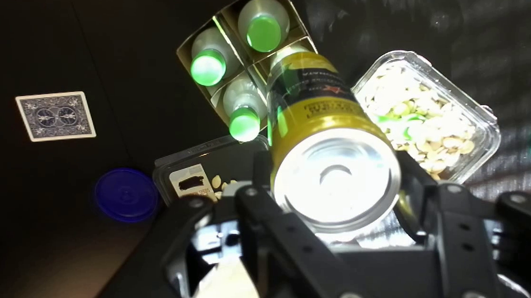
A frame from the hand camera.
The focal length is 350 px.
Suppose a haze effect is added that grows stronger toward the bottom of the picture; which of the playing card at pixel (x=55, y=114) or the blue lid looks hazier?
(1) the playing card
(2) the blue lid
2
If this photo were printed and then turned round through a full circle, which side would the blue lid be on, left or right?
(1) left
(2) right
1
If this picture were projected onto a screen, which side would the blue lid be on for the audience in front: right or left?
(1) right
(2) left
2
